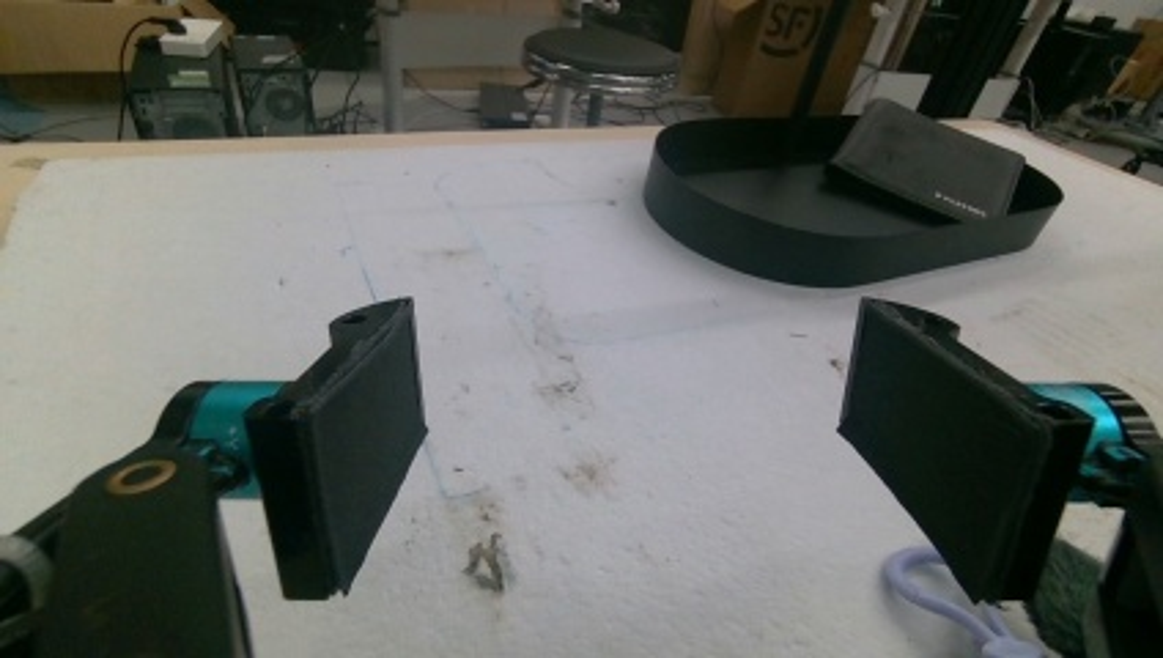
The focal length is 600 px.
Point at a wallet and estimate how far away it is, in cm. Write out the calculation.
Pixel: (909, 157)
Edge pixels: (849, 137), (1009, 202)
Size in pixels = √((1009 - 849)² + (202 - 137)²) = 173 px
Physical size ≈ 11.1 cm
Depth = focal length × physical size / size in pixels = 600 × 11.1 / 173 = 38.5 cm
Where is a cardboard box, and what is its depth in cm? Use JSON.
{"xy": [772, 37], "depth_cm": 240.5}
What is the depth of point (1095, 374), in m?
0.275
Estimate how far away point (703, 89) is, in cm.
289.4
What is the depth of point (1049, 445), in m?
0.065
